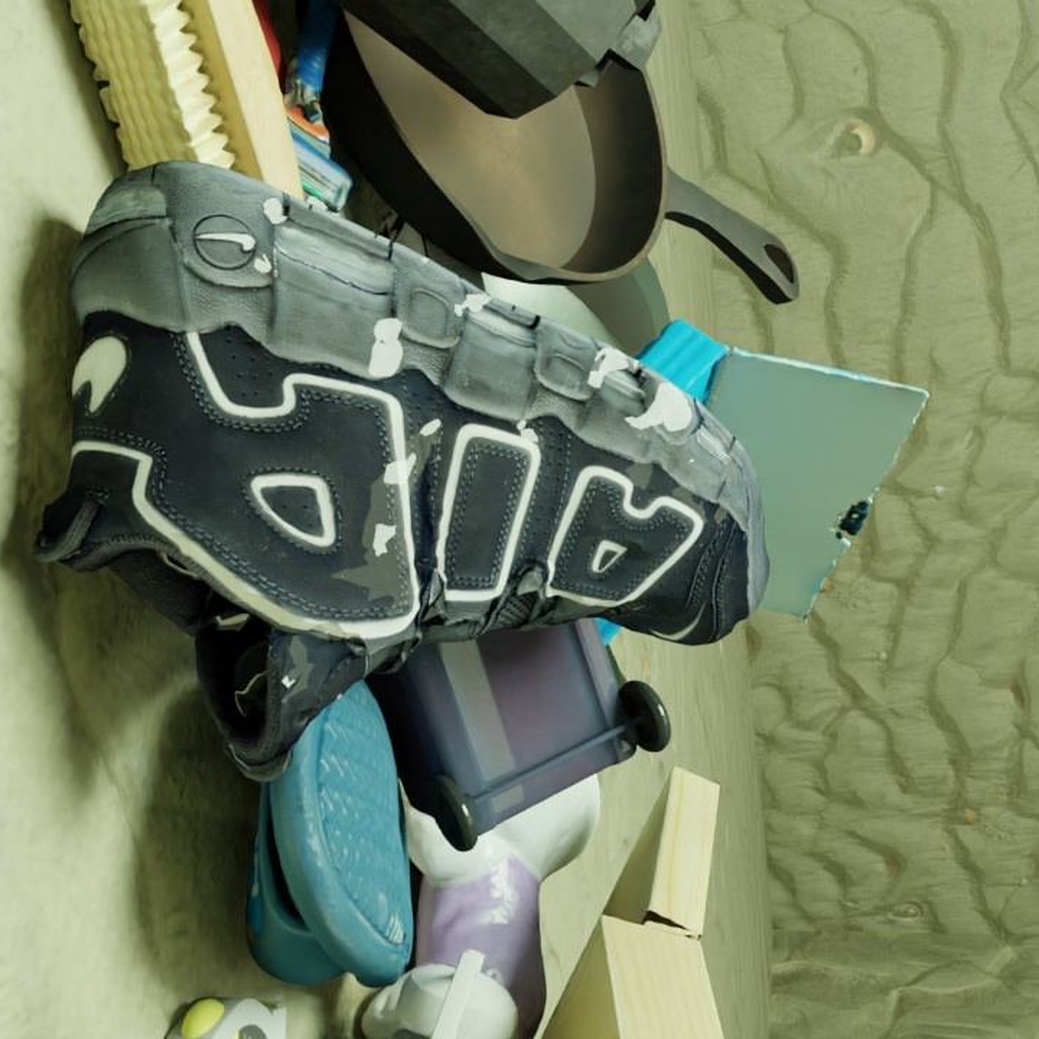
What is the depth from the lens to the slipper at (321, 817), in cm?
48.3
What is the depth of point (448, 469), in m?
0.35
